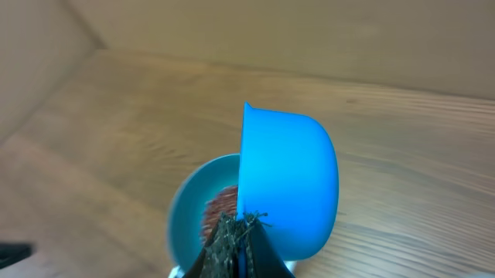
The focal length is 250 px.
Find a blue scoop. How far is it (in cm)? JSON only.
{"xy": [288, 171], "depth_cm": 10.5}
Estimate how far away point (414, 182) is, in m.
0.356
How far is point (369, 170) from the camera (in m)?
0.384
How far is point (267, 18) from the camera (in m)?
0.455
